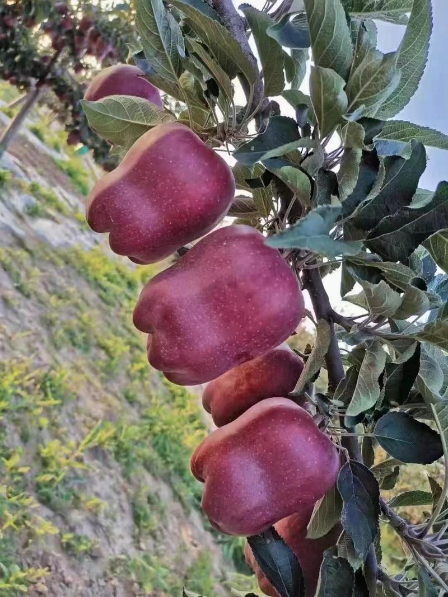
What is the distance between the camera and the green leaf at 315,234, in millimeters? 362 mm
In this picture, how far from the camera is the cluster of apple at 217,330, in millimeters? 430 mm
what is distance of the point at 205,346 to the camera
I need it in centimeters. 43.0 cm
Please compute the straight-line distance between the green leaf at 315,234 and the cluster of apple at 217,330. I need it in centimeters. 9.2 cm
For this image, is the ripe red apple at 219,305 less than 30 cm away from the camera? No
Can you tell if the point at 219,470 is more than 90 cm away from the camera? No
